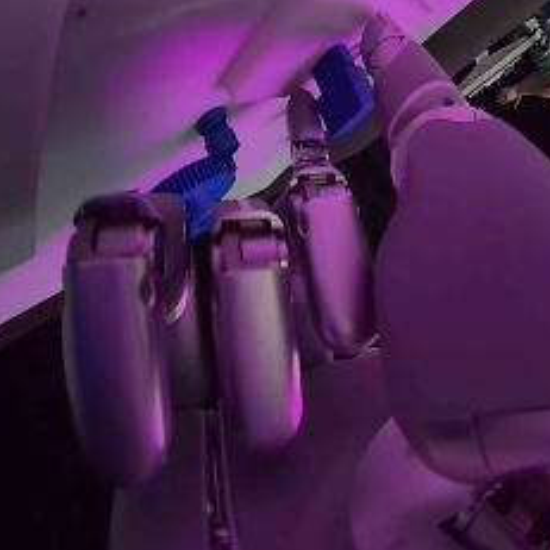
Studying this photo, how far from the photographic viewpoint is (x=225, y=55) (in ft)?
0.323

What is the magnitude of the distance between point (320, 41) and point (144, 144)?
3.03 inches

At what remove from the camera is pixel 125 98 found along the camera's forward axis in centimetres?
8.9

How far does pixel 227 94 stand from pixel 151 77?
0.041m

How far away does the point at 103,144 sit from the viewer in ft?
0.339

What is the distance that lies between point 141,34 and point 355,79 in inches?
3.02

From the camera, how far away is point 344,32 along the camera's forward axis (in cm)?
11.3

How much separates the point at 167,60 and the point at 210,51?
0.048 ft

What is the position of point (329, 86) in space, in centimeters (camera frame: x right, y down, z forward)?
(2.0, -6.1, 11.9)

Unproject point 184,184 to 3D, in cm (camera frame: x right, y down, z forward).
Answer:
(-4.6, -3.3, 15.8)

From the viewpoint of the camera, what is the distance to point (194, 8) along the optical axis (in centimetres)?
7.1

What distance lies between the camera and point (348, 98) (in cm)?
11.2

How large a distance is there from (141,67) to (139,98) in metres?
0.014

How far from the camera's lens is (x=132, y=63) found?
0.078m

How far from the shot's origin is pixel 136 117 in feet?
0.335

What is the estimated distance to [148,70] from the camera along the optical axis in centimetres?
8.5

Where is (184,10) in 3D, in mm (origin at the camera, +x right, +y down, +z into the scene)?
(-27, -51, 71)
